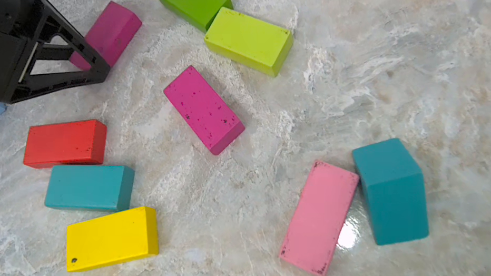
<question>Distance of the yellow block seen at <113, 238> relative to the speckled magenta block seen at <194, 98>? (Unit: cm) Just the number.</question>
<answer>10.4</answer>
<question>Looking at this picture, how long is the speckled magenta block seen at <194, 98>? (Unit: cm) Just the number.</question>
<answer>6.3</answer>
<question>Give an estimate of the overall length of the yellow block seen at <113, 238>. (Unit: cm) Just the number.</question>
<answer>6.3</answer>
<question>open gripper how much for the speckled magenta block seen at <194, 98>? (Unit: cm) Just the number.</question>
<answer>2.8</answer>
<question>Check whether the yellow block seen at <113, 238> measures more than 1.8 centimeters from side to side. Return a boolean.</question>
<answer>True</answer>
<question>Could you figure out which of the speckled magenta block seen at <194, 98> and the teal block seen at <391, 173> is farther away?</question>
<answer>speckled magenta block</answer>
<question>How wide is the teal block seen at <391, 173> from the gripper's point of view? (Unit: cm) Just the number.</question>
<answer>3.2</answer>
